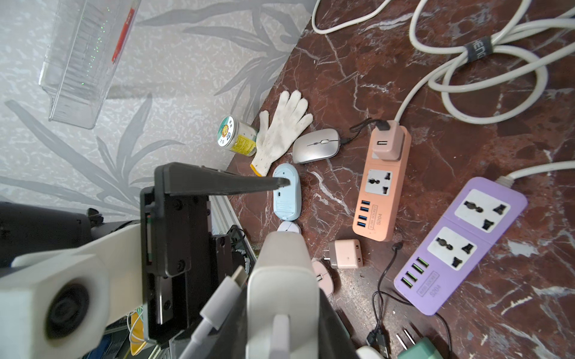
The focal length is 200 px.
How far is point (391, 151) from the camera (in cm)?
25.7
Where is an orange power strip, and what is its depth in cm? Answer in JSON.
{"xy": [381, 186], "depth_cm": 29.6}
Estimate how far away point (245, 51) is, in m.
0.53
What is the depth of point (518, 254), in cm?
21.9
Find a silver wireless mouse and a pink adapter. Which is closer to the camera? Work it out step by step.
Silver wireless mouse: at (315, 146), depth ~ 39.5 cm
Pink adapter: at (387, 139), depth ~ 25.8 cm
Comparison: 25.8 < 39.5
Answer: pink adapter
